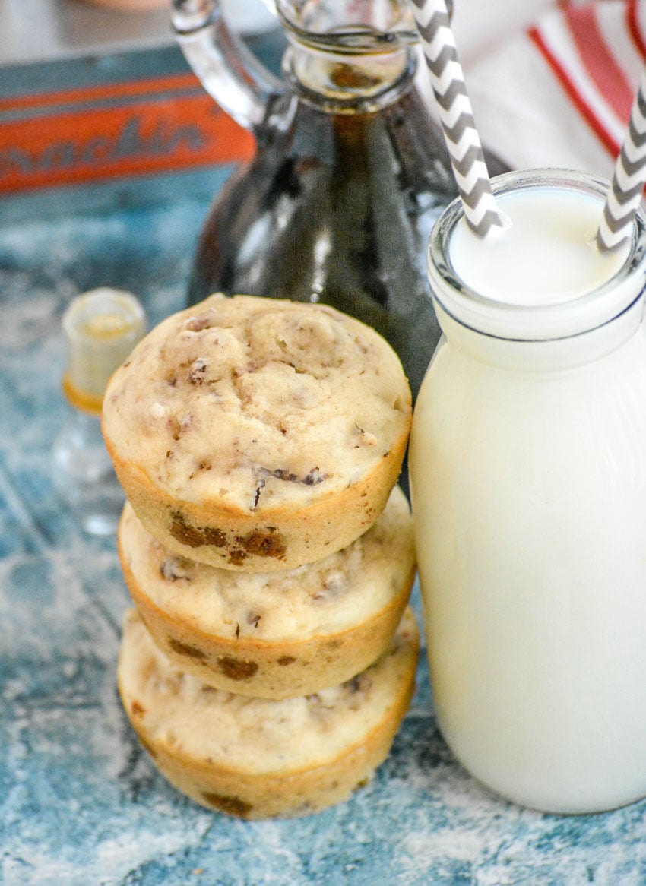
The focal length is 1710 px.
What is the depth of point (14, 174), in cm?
64.6
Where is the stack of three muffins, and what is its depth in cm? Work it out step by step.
Location: (263, 551)
Endpoints: (256, 299), (273, 813)
Size in pixels = √((273 - 256)² + (813 - 299)²) = 514 px
Real size ≈ 12.0 cm
Distance = focal length × real size / size in pixels = 1710 × 12.0 / 514 = 39.9 cm
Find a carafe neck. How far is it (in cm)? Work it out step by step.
Location: (348, 76)
Endpoints: (283, 71), (412, 80)
Size in pixels = √((412 - 283)² + (80 - 71)²) = 129 px
Real size ≈ 3.4 cm
Distance = focal length × real size / size in pixels = 1710 × 3.4 / 129 = 45.1 cm
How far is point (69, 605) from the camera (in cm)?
50.5
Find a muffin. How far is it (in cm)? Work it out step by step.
Location: (257, 430)
Endpoints: (108, 443), (409, 416)
Size in pixels = √((409 - 108)² + (443 - 416)²) = 302 px
Real size ≈ 6.8 cm
Distance = focal length × real size / size in pixels = 1710 × 6.8 / 302 = 38.5 cm
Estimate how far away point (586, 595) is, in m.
0.38
